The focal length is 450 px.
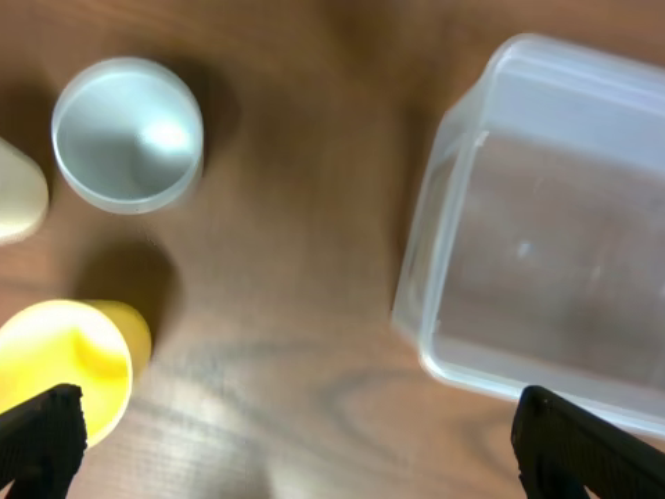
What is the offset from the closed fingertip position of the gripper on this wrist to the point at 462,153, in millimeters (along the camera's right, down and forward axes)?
(78, -86, 153)

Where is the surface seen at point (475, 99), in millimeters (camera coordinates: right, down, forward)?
(79, -84, 259)

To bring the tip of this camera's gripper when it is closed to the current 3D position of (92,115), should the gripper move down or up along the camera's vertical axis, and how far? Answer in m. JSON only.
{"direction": "up", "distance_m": 0.110}

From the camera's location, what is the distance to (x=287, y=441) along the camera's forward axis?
319 millimetres

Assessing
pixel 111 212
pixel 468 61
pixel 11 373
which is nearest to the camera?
pixel 11 373

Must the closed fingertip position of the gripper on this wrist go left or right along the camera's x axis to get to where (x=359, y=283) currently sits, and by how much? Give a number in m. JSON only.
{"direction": "right", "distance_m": 0.028}

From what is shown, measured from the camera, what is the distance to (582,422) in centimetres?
7.9

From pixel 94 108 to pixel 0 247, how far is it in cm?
13.0

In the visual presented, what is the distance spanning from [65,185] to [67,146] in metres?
0.082

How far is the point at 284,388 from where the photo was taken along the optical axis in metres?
0.319

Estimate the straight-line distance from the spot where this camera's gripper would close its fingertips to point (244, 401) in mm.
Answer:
238

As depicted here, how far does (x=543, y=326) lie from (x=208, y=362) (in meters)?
0.248

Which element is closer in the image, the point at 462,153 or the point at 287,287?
the point at 462,153

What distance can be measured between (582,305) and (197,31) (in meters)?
0.347

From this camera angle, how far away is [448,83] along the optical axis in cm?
34.0

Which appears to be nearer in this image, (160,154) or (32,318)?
(32,318)

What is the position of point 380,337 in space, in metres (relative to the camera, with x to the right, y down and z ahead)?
(0.034, 0.064, 0.331)

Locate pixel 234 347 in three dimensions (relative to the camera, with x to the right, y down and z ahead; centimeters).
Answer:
(-6.9, 6.9, 31.4)

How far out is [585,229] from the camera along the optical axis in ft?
1.161

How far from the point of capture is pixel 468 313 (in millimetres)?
340

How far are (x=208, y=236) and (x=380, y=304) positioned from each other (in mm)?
132

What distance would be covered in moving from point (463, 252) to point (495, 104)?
10.6 cm

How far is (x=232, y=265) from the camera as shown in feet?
1.030

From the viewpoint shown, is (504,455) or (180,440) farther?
(504,455)

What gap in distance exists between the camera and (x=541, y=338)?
348 mm

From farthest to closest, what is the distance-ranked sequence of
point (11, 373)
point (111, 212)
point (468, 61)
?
1. point (468, 61)
2. point (111, 212)
3. point (11, 373)

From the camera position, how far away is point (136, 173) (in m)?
0.304
